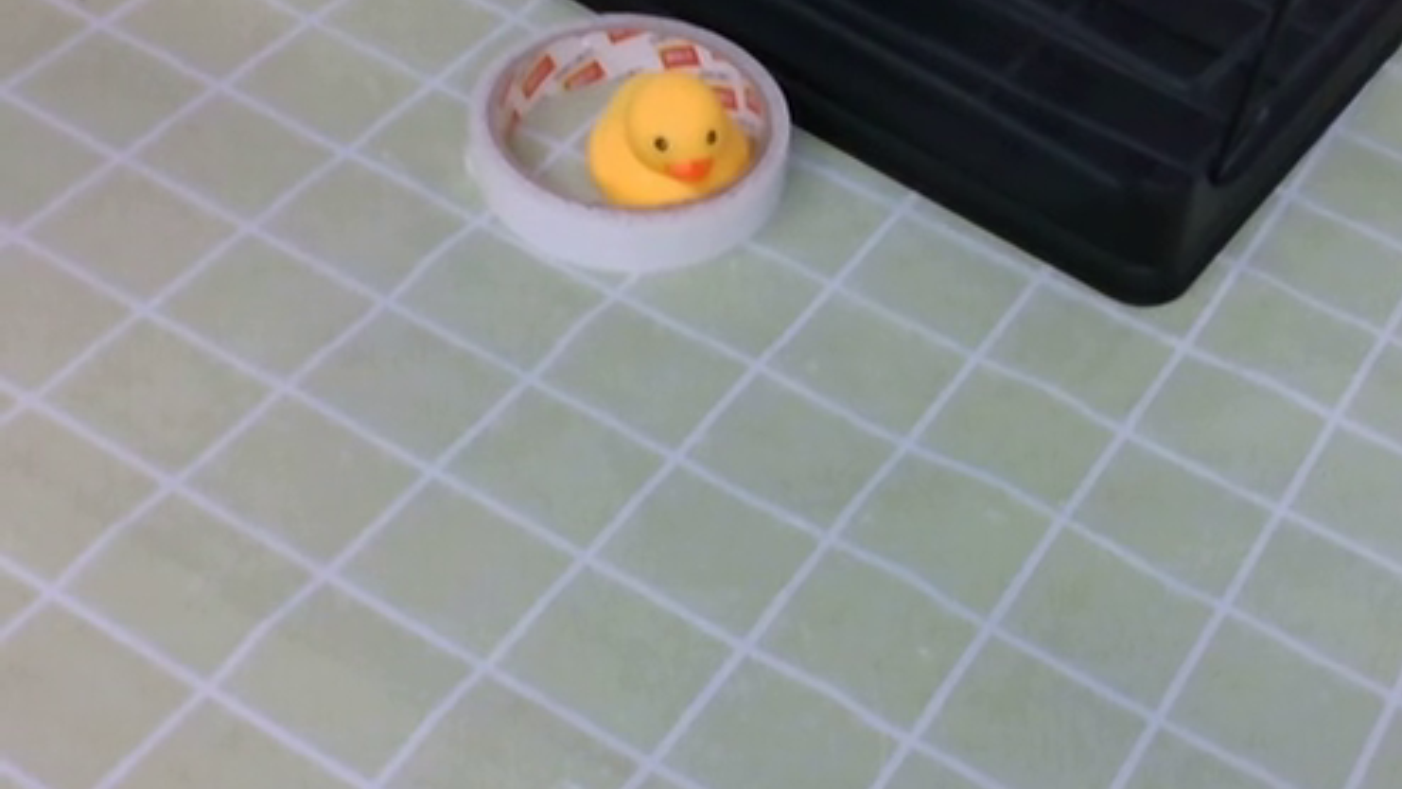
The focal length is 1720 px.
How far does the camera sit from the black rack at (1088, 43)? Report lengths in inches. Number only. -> 20
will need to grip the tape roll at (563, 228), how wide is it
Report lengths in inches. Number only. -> 4
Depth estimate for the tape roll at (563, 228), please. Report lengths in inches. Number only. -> 20
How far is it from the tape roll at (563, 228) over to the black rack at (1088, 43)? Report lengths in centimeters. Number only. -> 17
